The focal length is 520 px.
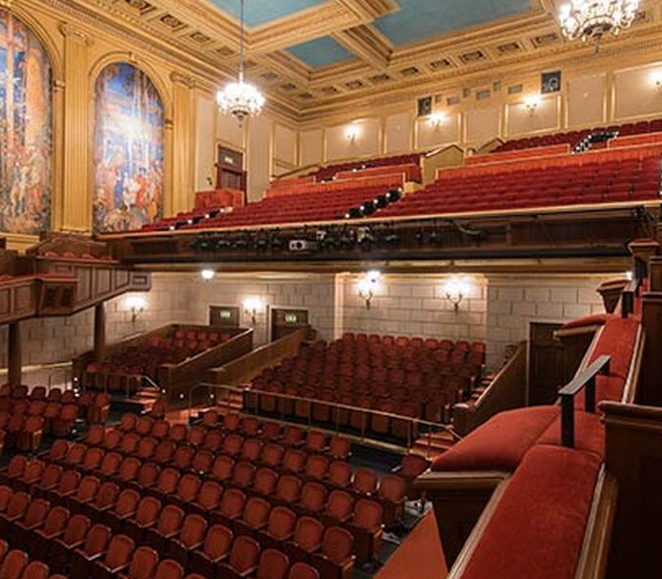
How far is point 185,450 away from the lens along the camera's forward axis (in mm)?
5332

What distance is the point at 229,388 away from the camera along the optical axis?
7504 millimetres

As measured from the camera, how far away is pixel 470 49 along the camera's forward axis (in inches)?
439

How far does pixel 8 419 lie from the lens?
6348 millimetres

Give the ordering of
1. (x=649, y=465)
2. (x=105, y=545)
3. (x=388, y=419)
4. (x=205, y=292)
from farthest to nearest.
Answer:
(x=205, y=292) > (x=388, y=419) > (x=105, y=545) > (x=649, y=465)

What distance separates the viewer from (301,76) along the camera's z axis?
12784 mm

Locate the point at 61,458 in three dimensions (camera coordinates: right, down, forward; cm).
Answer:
(-278, 173, 534)

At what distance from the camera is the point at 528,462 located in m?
1.24

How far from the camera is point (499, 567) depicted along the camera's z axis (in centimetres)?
91

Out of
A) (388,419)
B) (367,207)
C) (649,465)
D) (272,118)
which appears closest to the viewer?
(649,465)

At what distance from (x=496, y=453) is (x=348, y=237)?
6301 millimetres

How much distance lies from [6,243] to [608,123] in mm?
11329

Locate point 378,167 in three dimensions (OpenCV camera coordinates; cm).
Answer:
(113, -296, 1269)

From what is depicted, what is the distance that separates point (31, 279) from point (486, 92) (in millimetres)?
10016

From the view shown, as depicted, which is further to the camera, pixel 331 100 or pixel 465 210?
pixel 331 100

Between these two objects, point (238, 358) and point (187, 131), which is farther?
point (187, 131)

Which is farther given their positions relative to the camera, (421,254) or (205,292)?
(205,292)

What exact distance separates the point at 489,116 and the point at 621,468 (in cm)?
1197

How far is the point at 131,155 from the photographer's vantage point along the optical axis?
10452 millimetres

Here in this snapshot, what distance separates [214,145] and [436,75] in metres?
5.47

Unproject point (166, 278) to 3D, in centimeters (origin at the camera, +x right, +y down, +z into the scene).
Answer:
(-346, -23, 1092)

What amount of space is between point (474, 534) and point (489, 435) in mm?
502

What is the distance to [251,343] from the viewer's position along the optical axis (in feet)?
32.3
